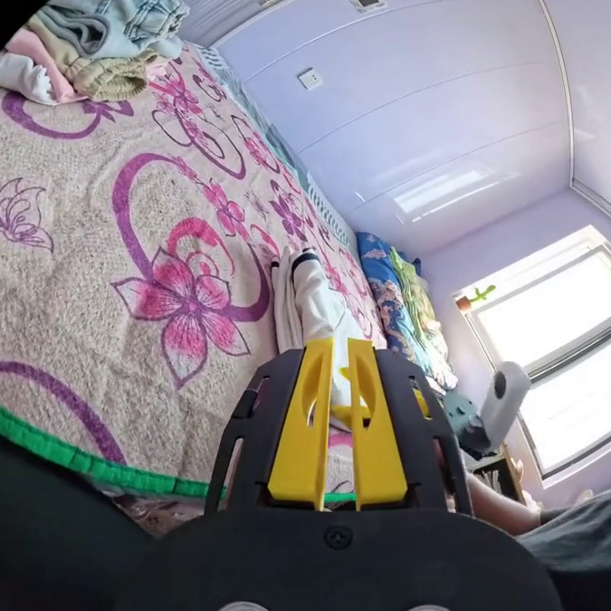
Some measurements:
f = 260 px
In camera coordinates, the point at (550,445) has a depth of 3.2 ft.
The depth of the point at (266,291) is 1.3 ft.
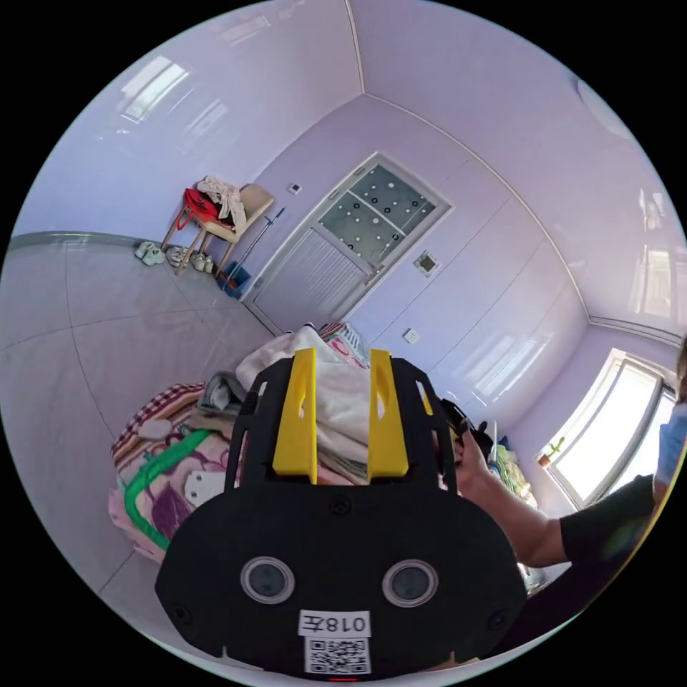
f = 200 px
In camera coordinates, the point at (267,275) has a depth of 6.0 ft.
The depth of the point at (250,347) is 4.9 ft.
